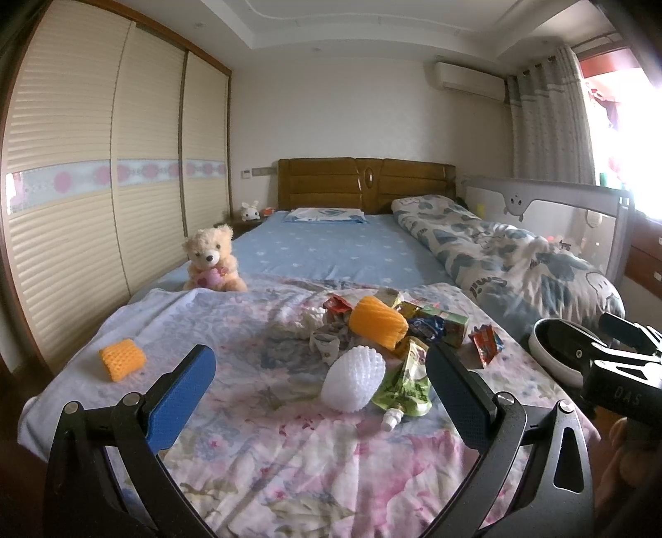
(1) How much distance separates the camera from the spot located at (449, 327)?
Solution: I'd say 0.369 m.
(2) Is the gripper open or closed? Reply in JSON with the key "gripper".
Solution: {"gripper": "open"}
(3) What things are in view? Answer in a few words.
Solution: Bed, bedding, soft toy, wrappers, wardrobe, curtain, air conditioner
(4) Length of the straight line joining the spot located at (449, 327) and the wooden headboard located at (364, 182)?
Solution: Around 2.165 m.
(5) How far is pixel (141, 226) from where the picture was taken?
Solution: 1.395 m.
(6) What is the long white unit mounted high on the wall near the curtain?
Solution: It is an air conditioner.
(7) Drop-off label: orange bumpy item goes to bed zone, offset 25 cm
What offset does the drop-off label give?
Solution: The label gives an offset of 25 cm.
